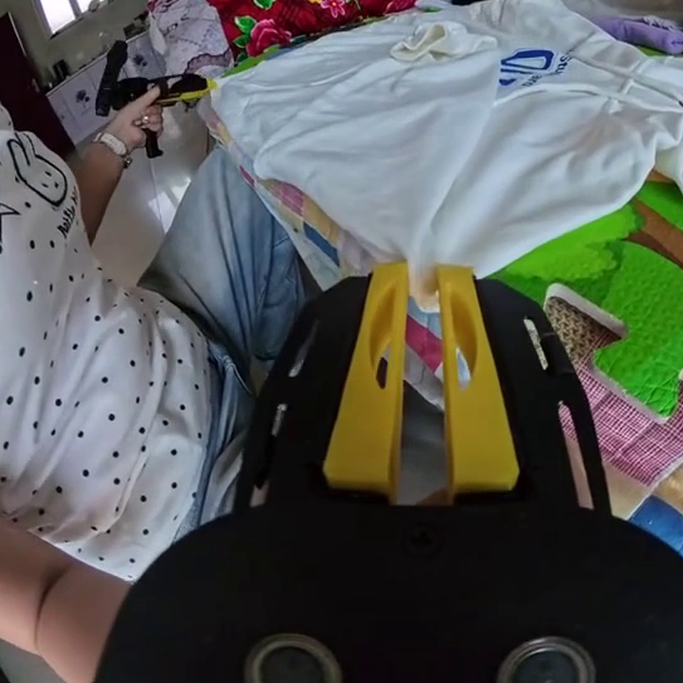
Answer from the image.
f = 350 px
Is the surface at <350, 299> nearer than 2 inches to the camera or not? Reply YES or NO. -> NO
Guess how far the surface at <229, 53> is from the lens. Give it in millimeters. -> 673 millimeters
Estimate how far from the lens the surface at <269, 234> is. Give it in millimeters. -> 639 millimeters
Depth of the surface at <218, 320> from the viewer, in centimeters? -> 58.5 centimeters
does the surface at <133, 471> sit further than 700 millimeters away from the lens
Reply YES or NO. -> NO
